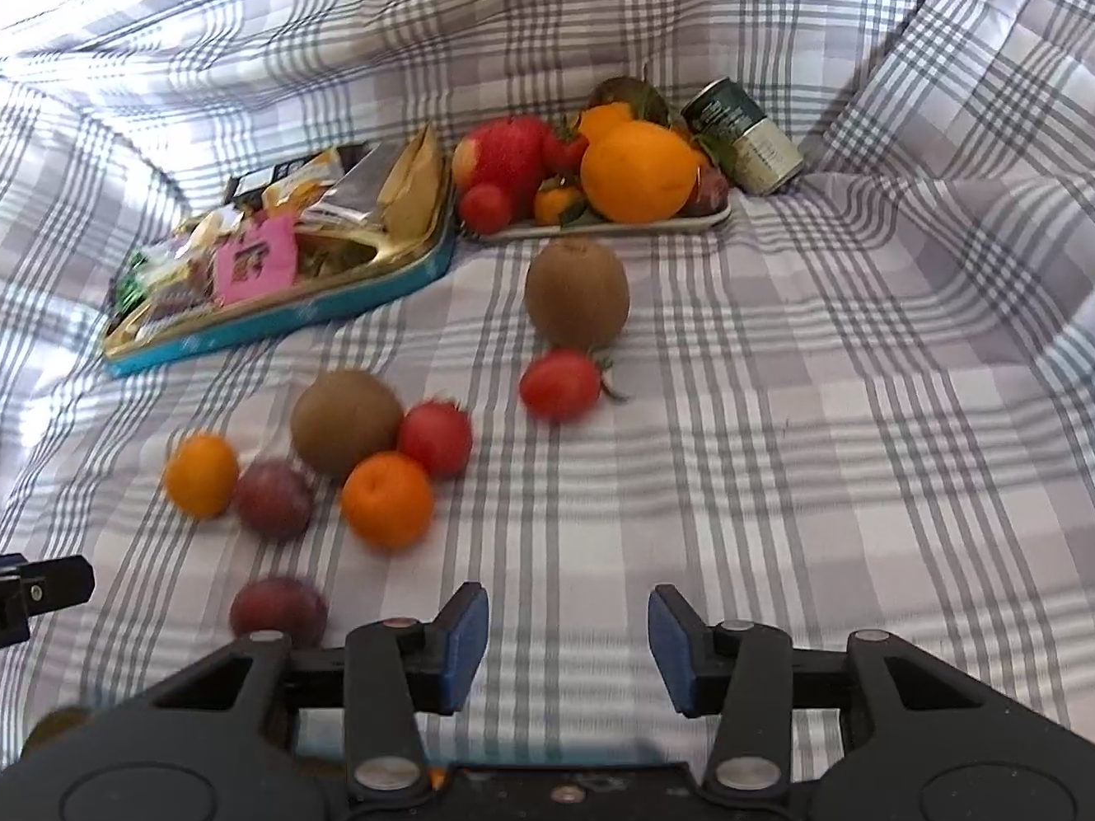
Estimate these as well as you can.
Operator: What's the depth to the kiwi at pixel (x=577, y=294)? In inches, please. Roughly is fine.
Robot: 12
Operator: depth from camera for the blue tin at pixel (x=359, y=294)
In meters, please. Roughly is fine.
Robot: 0.36
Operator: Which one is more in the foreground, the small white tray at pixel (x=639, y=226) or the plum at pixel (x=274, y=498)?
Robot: plum
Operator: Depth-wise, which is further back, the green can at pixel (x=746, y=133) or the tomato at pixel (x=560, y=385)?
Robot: green can
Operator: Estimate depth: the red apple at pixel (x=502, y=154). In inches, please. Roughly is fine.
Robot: 15
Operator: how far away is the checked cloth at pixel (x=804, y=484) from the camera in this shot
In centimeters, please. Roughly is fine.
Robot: 25
